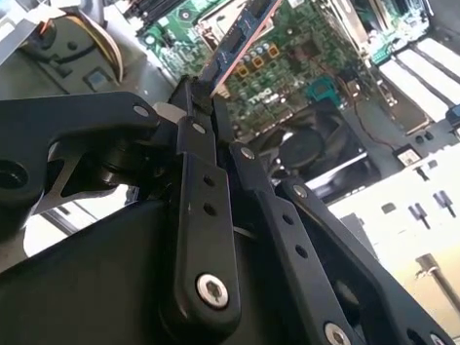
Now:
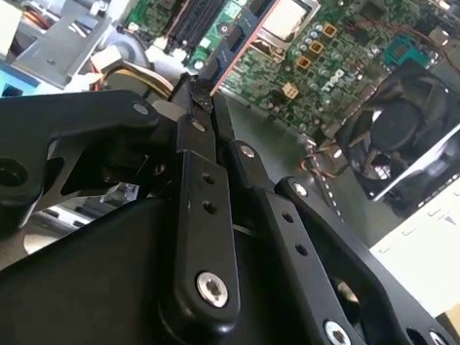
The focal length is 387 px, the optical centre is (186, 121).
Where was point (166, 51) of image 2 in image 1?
[125, 15]
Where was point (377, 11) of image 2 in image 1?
[315, 49]
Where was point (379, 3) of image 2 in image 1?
[318, 44]
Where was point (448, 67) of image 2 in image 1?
[353, 114]
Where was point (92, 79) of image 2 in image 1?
[53, 13]
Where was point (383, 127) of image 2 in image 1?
[291, 147]
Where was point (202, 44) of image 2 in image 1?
[160, 21]
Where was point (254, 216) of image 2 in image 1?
on the gripper
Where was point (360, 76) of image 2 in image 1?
[283, 99]
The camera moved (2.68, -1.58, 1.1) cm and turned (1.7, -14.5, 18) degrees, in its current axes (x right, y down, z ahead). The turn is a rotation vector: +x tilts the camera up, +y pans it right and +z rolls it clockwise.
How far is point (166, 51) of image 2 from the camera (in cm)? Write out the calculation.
In image 1: (125, 15)
Lens distortion: small
With the camera's turn undone = (125, 15) rotated by (-1.7, 14.5, -18) degrees = (195, 37)
Shift in x = 195 - 166 = 29 px
Pixels from centre = 195 - 186 = 9 px
Depth = (focal length · move right - pixels from centre · move ahead) / shift = (387 · 2.68 - 9 · 1.1) / 29 = (1037.16 - 9.9) / 29 = 1027.26 / 29 = 35.4 cm
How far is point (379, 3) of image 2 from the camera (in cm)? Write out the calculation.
In image 1: (318, 44)
Lens distortion: small
With the camera's turn undone = (318, 44) rotated by (-1.7, 14.5, -18) degrees = (403, -10)
Shift in x = 403 - 379 = 24 px
Pixels from centre = 403 - 186 = 217 px
Depth = (focal length · move right - pixels from centre · move ahead) / shift = (387 · 2.68 - 217 · 1.1) / 24 = (1037.16 - 238.7) / 24 = 798.46 / 24 = 33.3 cm
